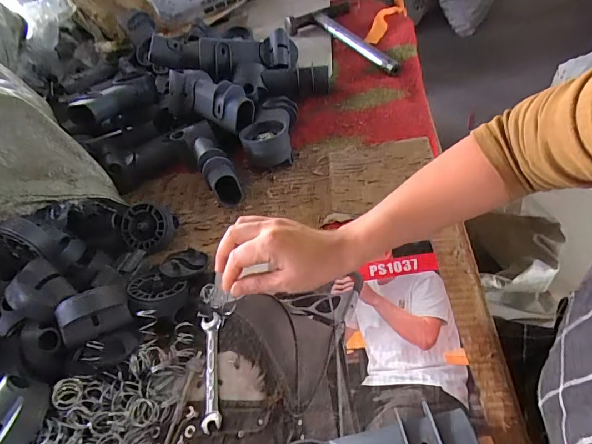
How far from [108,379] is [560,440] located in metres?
0.373

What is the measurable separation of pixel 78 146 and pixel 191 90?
0.177 m

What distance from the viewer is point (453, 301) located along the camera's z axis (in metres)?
0.387

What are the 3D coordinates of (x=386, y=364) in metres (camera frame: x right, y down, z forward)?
(0.084, 0.133, 0.365)

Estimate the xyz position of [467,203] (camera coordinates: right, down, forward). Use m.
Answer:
(0.161, -0.017, 0.368)

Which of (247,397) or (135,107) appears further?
(135,107)

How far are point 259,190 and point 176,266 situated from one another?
158 mm

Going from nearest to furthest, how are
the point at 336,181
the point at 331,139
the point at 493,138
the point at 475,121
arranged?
the point at 493,138, the point at 336,181, the point at 331,139, the point at 475,121

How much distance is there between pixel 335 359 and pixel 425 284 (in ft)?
0.391

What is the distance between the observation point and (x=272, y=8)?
90.4 centimetres

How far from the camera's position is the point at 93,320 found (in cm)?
38.9

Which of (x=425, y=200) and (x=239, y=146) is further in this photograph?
(x=239, y=146)

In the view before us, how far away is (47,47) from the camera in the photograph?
859mm

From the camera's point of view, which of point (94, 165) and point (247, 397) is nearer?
point (247, 397)

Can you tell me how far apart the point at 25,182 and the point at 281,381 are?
38.0 centimetres

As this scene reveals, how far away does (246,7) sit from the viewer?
86.3 cm

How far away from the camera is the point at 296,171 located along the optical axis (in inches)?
21.90

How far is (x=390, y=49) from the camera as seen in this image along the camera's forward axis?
2.322ft

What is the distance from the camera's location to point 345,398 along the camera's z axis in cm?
35.9

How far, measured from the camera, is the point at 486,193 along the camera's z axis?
36.3 cm

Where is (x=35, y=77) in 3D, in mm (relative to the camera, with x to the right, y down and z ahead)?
(-571, -317, 861)

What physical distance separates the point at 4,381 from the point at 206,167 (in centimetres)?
30.0

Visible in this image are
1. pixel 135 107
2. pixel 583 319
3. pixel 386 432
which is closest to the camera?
pixel 583 319
